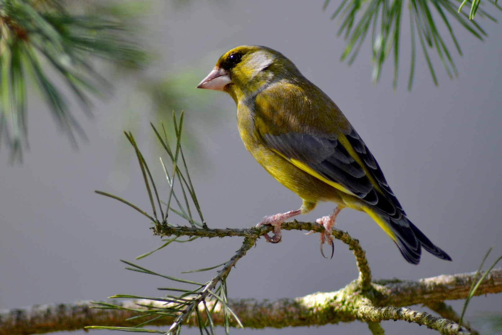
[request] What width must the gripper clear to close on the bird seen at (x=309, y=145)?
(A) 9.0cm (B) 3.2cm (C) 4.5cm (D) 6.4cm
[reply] D
